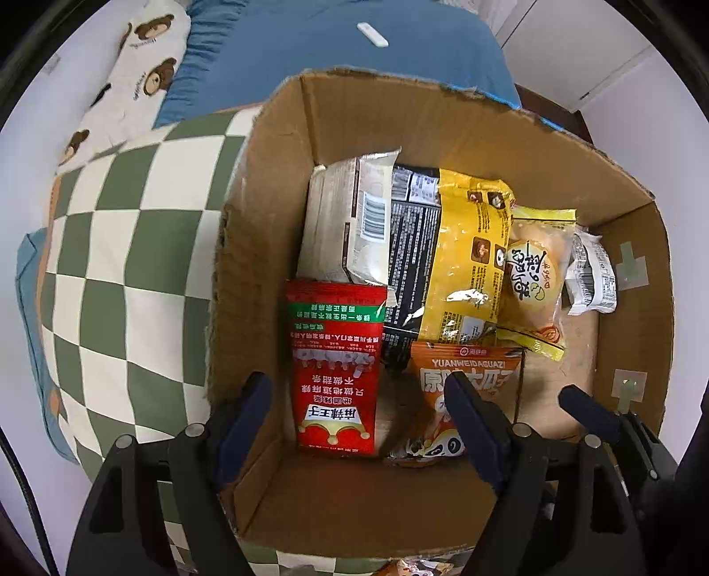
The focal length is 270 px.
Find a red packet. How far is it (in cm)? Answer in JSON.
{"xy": [336, 322], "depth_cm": 16.0}
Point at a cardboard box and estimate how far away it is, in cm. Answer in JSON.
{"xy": [291, 500], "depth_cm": 12.8}
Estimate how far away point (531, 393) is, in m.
0.203
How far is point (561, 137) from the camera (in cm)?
12.0
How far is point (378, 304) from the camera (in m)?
0.157
